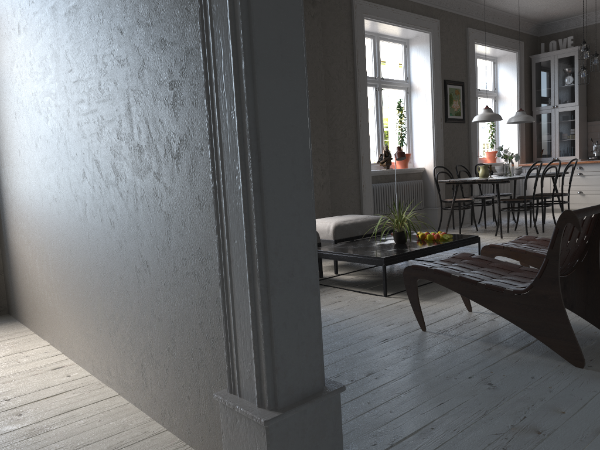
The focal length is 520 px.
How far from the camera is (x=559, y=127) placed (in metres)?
9.01

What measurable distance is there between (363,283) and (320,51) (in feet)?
9.08

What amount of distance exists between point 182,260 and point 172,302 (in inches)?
7.4

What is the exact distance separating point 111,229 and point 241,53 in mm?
1183

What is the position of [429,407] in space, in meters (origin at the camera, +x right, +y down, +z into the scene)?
(0.42, 0.72, 2.04)

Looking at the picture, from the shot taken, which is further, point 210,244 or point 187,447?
point 187,447

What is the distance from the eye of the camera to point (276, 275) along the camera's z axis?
1.39 metres

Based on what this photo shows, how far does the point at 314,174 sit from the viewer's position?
568 cm

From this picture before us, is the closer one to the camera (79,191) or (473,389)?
(473,389)

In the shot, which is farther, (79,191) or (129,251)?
(79,191)

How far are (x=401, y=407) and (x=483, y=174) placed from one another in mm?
5250

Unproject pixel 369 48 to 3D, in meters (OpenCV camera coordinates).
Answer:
(1.11, -4.16, 12.22)

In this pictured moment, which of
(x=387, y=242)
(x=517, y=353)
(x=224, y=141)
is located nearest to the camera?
(x=224, y=141)

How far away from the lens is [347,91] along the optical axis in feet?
20.5

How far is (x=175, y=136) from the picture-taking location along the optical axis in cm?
167

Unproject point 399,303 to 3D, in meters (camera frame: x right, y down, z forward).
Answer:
(0.54, 0.54, 3.61)

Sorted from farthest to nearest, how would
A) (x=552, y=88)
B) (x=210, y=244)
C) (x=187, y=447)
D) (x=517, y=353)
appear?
(x=552, y=88), (x=517, y=353), (x=187, y=447), (x=210, y=244)

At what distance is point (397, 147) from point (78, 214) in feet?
10.0

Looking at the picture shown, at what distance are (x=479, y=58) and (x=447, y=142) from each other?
2194 millimetres

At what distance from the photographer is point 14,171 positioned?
3.29 meters

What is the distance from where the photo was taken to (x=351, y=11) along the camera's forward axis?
6.24 m

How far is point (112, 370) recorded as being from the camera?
92.9 inches

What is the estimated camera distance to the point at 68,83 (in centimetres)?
235
